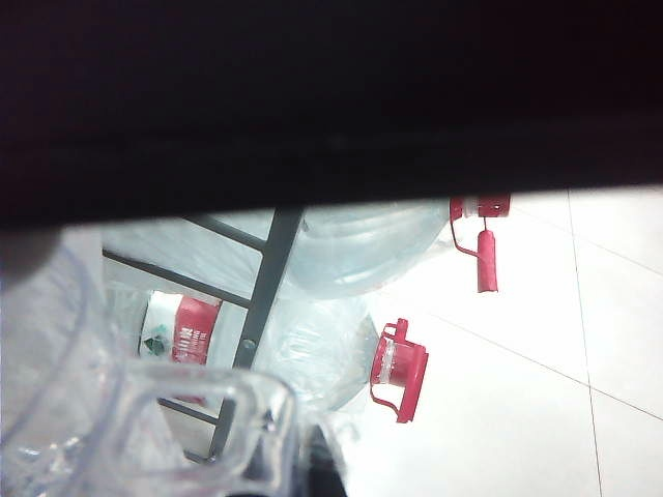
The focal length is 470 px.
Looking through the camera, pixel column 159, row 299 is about 25.5 in away.
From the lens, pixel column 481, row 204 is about 17.7 in away.
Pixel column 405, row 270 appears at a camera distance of 18.8 in.
